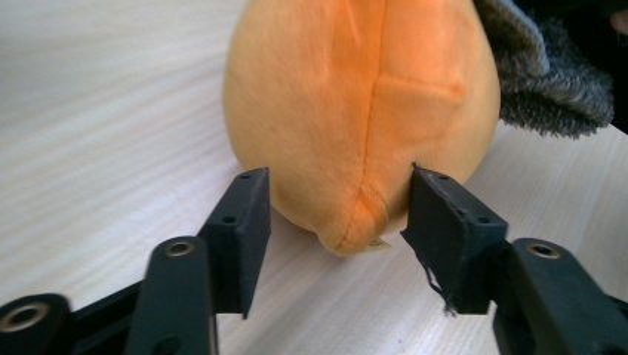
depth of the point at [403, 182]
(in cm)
The point at [403, 182] sits about 9.8 cm away.

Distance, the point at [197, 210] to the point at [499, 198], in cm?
About 19.2 cm apart.

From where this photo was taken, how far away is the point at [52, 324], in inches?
That's 2.0 in.

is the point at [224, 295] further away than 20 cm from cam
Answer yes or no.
No.

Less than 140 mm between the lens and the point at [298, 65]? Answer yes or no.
Yes.

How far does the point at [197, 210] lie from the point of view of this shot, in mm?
Its depth is about 157 mm.

